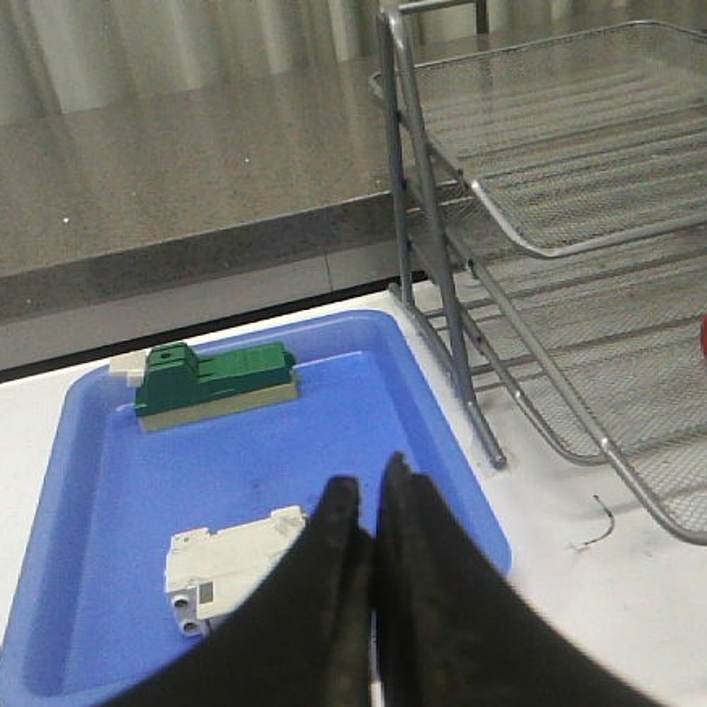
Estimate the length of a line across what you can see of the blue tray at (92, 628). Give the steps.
Actual size ≈ 26.0 cm
Opposite edges: (23, 564), (444, 423)
Size in pixels = √((444 - 23)² + (564 - 423)²) = 444 px
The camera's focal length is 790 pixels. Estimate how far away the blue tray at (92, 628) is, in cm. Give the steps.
Depth = focal length × actual size / size in pixels = 790 × 26.0 / 444 = 46.3 cm
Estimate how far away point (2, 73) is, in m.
1.128
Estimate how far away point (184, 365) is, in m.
0.580
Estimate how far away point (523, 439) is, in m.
0.529
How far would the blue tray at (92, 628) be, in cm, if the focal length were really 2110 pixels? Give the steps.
Depth = focal length × actual size / size in pixels = 2110 × 26.0 / 444 = 123.6 cm
